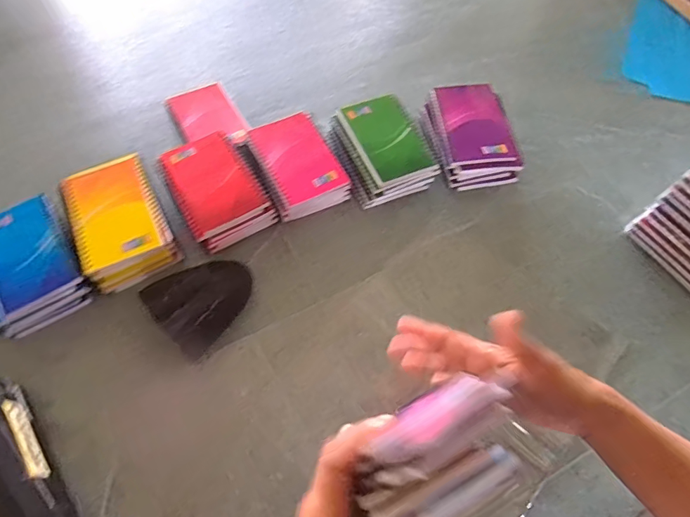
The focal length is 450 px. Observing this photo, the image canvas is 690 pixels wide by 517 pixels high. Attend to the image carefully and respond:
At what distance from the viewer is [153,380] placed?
0.472 m

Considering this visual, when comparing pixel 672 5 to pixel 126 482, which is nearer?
pixel 126 482

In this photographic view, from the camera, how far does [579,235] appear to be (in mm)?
565

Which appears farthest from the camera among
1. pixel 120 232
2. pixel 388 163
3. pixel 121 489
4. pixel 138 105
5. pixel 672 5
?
pixel 672 5

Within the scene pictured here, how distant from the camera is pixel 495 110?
0.595 metres

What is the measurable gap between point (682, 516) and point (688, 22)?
2.636 ft

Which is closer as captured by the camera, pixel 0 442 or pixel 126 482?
pixel 0 442

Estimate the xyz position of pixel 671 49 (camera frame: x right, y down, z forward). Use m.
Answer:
(0.555, -0.356, 0.772)

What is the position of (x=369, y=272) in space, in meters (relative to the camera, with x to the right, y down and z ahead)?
(0.029, 0.017, 0.531)

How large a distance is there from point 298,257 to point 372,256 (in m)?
0.088

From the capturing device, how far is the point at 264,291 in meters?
0.513

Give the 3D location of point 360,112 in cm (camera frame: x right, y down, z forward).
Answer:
(2.1, -19.0, 59.1)

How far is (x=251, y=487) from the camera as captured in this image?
1.414 ft

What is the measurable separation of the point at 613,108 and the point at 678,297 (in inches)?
11.77

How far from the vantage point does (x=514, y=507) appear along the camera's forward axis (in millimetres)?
423

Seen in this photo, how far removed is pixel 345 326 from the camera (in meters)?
0.499

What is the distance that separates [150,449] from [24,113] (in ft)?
1.751

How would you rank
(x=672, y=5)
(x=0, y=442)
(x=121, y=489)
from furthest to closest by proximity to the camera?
(x=672, y=5), (x=121, y=489), (x=0, y=442)

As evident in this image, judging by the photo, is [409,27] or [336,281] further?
[409,27]

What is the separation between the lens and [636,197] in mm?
605

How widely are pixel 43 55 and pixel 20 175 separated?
0.903 feet

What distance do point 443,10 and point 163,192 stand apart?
54.7 cm

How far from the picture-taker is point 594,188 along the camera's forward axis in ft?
1.977
